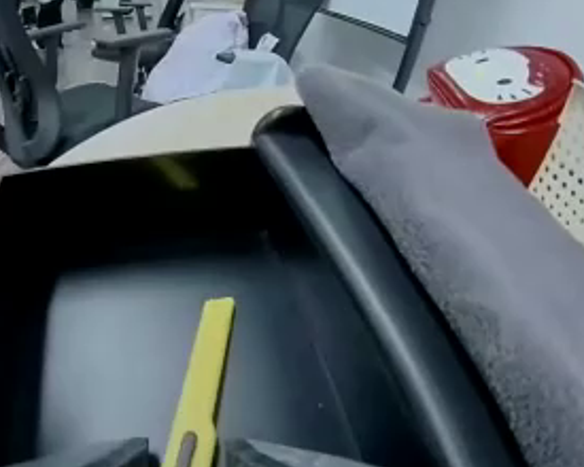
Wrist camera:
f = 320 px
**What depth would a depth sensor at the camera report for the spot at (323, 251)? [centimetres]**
approximately 10 centimeters

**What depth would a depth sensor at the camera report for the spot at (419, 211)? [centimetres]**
approximately 10 centimeters

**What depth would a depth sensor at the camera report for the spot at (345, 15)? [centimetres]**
approximately 110 centimeters

